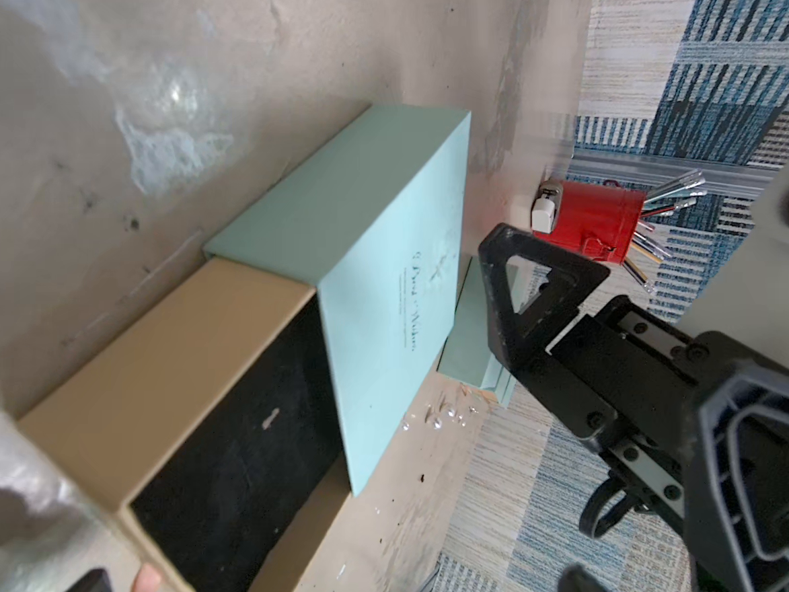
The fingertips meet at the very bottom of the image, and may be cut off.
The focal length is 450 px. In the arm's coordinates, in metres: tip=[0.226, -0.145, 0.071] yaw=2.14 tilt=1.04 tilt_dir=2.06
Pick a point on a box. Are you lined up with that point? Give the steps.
Box: at (397, 253)
Spot straight below the gripper: (234, 522)
Error right in the image ~ 0.062 m
Error up in the image ~ 0.045 m
Image right, in the arm's axes = (cos(yaw), sin(yaw)) = (cos(2.14), sin(2.14)) = (-0.539, 0.842)
Image up, in the arm's axes = (-sin(yaw), cos(yaw)) = (-0.842, -0.539)
Move = error right * image right + error up * image up = 0.062 * (-0.539, 0.842) + 0.045 * (-0.842, -0.539) = (-0.071, 0.028) m
Target = tip + move = (0.226, -0.145) + (-0.071, 0.028) = (0.155, -0.117) m
Distance to move = sqrt((-0.071)**2 + 0.028**2) = 0.076 m
Lined up (within 0.02 m)? 0.076 >= 0.02, so no
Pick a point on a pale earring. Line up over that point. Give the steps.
Pale earring: at (270, 420)
Spot straight below the gripper: (234, 522)
Error right in the image ~ 0.015 m
Error up in the image ~ 0.019 m
Image right, in the arm's axes = (cos(yaw), sin(yaw)) = (cos(2.14), sin(2.14)) = (-0.539, 0.842)
Image up, in the arm's axes = (-sin(yaw), cos(yaw)) = (-0.842, -0.539)
Move = error right * image right + error up * image up = 0.015 * (-0.539, 0.842) + 0.019 * (-0.842, -0.539) = (-0.024, 0.002) m
Target = tip + move = (0.226, -0.145) + (-0.024, 0.002) = (0.202, -0.143) m
Distance to move = sqrt((-0.024)**2 + 0.002**2) = 0.024 m
Lined up already (within 0.02 m)? 0.024 >= 0.02, so no
